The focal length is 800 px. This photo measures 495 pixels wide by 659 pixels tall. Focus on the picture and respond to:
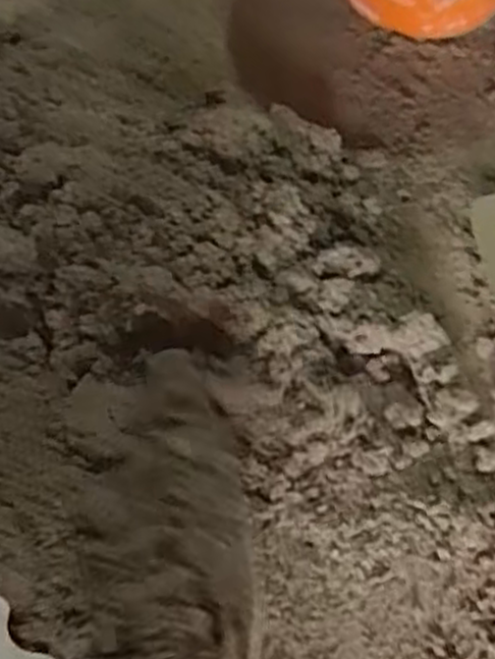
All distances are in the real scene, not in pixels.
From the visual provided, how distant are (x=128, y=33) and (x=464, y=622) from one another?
0.538 m

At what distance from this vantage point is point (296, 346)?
531mm

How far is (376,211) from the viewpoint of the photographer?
605mm

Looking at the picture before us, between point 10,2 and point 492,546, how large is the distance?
622 mm

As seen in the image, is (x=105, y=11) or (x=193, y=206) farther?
(x=105, y=11)

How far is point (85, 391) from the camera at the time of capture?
1.779 ft

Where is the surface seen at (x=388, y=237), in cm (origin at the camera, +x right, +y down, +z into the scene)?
(10.7, -6.9, 59.8)

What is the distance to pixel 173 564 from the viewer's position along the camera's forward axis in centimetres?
45.5

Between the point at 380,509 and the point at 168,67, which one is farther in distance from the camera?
the point at 168,67

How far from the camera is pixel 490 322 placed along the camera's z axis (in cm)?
56.6

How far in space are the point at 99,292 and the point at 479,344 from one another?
0.858 feet

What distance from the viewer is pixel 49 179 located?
1.846 ft

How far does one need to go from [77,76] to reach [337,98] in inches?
8.24

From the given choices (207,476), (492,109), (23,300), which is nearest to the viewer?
(207,476)

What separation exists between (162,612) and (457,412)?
0.219m

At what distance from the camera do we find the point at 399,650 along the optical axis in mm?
485

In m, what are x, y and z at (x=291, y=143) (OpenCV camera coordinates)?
(0.034, -0.143, 0.607)

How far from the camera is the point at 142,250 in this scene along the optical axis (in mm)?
539

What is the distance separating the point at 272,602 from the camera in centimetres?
49.9

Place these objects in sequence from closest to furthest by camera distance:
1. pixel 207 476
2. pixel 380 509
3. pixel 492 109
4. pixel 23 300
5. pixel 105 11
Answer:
pixel 207 476, pixel 380 509, pixel 23 300, pixel 492 109, pixel 105 11

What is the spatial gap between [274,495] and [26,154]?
291 millimetres

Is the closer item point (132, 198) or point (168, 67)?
point (132, 198)

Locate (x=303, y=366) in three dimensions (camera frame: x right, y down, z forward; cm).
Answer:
(3.7, 2.4, 53.2)
